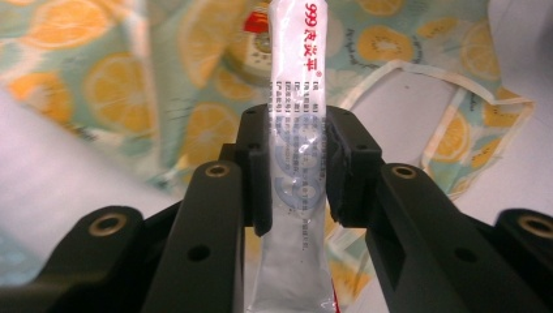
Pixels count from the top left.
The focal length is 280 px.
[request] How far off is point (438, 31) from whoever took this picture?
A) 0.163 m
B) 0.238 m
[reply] B
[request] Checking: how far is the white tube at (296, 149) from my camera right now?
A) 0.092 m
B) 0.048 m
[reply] A
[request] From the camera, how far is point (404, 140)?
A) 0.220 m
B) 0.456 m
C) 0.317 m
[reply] A
